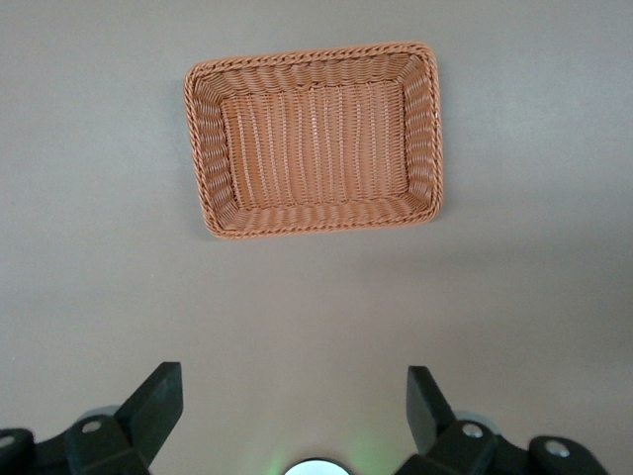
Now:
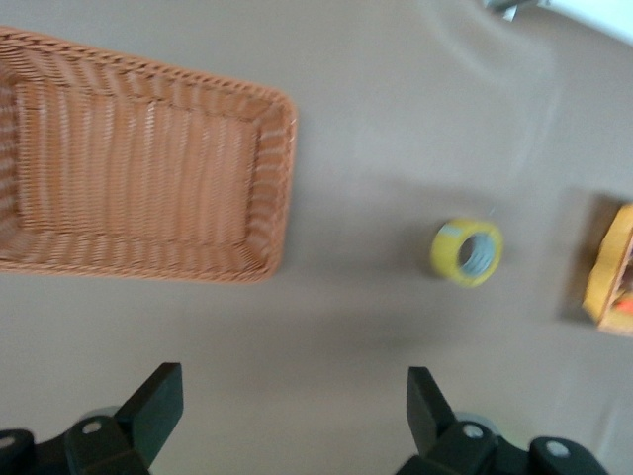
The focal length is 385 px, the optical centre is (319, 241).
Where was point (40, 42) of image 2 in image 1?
[232, 63]
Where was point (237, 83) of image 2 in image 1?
[377, 47]
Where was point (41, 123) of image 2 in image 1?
[239, 127]
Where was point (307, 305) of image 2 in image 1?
[477, 244]
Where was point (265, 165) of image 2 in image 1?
[414, 116]
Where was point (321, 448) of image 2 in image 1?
[518, 391]
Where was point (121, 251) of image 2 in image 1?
[308, 214]
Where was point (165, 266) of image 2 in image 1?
[343, 220]
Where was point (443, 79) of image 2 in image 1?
out of view
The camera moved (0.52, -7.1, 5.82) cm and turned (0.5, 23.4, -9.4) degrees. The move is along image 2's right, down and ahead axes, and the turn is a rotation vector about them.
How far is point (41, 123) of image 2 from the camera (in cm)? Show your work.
Same point in image 1: (239, 127)
Lens distortion: small
Without the rotation = (239, 127) rotated by (-0.5, -23.4, 9.4) degrees = (75, 82)
Disparity in y = 82 - 123 = -41 px
Pixels from centre = 82 - 241 = -159 px
Depth = (focal length * move down - pixels from centre * move ahead) / disparity = (385 * (-7.1) - (-159) * 5.82) / (-41) = (-2733.5 - (-925.38)) / (-41) = -1808.12 / (-41) = 44.1 cm
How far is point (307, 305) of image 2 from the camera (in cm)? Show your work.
Same point in image 1: (477, 244)
Lens distortion: small
Without the rotation = (477, 244) rotated by (-0.5, -23.4, 9.4) degrees = (310, 258)
Disparity in y = 258 - 305 = -47 px
Pixels from centre = 258 - 241 = 17 px
Depth = (focal length * move down - pixels from centre * move ahead) / disparity = (385 * (-7.1) - 17 * 5.82) / (-47) = (-2733.5 - 98.94) / (-47) = -2832.44 / (-47) = 60.3 cm
